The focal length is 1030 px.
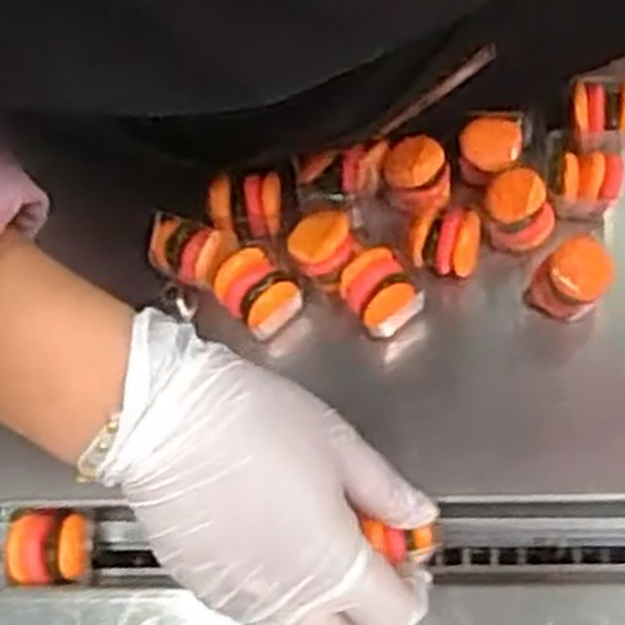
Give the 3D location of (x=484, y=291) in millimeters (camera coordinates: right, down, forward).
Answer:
(81, -9, 479)

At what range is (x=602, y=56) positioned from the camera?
49.2 centimetres

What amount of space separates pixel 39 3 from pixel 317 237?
21.5 centimetres

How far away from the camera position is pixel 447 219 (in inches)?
18.12

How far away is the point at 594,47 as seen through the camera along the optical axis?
481mm

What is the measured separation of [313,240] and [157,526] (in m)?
0.157

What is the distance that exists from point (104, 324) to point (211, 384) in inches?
1.56

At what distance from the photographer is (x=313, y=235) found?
463 mm

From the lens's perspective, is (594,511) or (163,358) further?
(594,511)

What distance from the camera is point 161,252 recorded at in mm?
478

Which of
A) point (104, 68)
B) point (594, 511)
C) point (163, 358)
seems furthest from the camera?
point (594, 511)

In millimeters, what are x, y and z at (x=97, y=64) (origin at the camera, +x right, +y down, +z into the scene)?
(-56, -64, 289)

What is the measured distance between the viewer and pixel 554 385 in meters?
0.443

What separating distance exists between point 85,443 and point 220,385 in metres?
0.048

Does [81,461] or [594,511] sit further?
[594,511]

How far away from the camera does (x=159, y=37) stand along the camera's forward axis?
0.911 feet

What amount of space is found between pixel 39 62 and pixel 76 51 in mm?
11

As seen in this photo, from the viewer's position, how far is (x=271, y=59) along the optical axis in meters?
0.288

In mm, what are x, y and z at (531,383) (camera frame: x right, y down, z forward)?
(97, 31, 447)

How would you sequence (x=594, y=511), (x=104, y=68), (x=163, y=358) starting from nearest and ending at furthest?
(x=104, y=68) < (x=163, y=358) < (x=594, y=511)

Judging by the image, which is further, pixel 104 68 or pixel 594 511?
pixel 594 511

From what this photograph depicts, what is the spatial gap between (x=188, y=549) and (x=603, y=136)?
0.914ft

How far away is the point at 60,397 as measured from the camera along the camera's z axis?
0.342 meters
